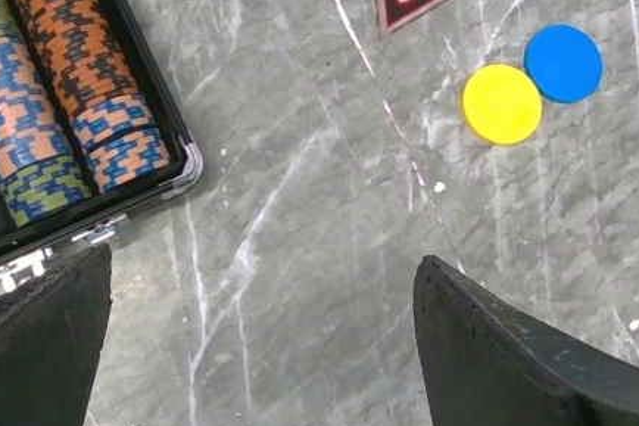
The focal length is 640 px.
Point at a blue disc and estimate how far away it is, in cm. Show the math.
Position in the image: (563, 59)
Edge pixels: (542, 31), (587, 95)
Size in pixels = sqrt((587 - 542)^2 + (95 - 31)^2) = 78 px
Real size ≈ 4.8 cm
Distance = focal length * real size / size in pixels = 640 * 4.8 / 78 = 39.4 cm
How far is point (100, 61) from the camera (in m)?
0.316
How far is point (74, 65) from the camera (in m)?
0.314
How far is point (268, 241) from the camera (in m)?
0.358
